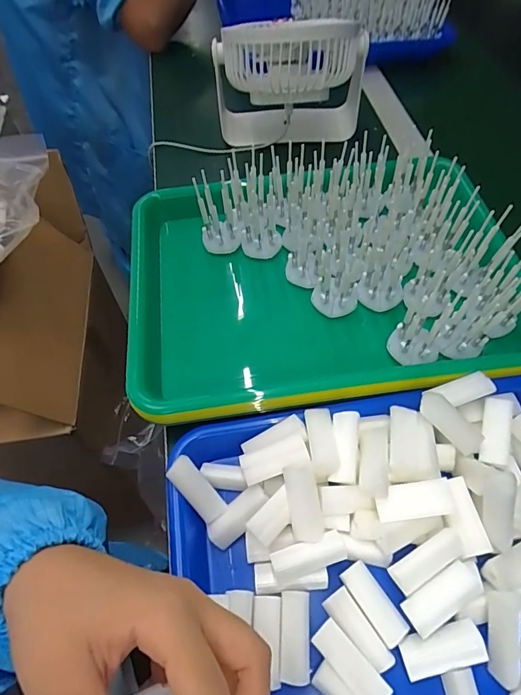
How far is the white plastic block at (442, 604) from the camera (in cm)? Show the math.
Edges: (410, 623), (478, 570)
Physical size ≈ 5.1 cm
Size in the image = sqrt((478 - 410)^2 + (623 - 570)^2) = 86 px
Focal length ≈ 430 px
Distance = focal length * physical size / size in the image = 430 * 5.1 / 86 = 25.5 cm
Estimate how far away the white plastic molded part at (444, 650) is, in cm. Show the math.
Edges: (402, 660), (482, 638)
Physical size ≈ 4.7 cm
Size in the image = sqrt((482 - 402)^2 + (660 - 638)^2) = 83 px
Distance = focal length * physical size / size in the image = 430 * 4.7 / 83 = 24.3 cm
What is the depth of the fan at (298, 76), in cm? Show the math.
Edges: (211, 56), (366, 56)
Physical size ≈ 18.3 cm
Size in the image = 366 - 211 = 155 px
Distance = focal length * physical size / size in the image = 430 * 18.3 / 155 = 50.8 cm
